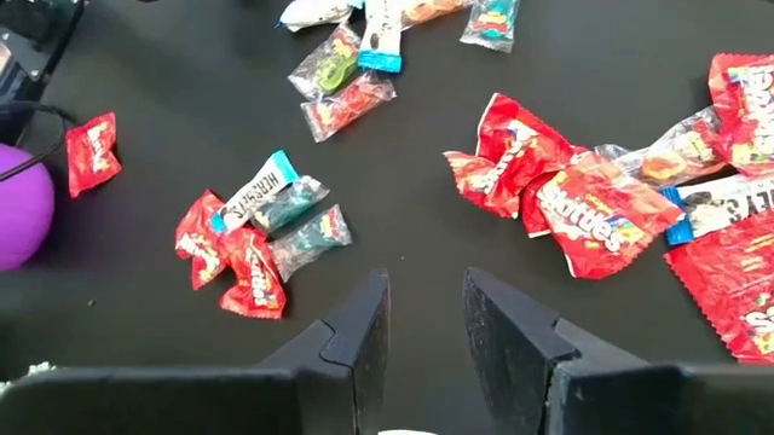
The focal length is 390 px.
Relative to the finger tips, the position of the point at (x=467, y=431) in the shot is lower.
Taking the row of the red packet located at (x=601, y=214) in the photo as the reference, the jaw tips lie below it.
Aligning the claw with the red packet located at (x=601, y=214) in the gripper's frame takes 4.4 inches to the right and 1.0 inches down.
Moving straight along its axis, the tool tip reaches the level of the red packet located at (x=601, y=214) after 4.8 inches.
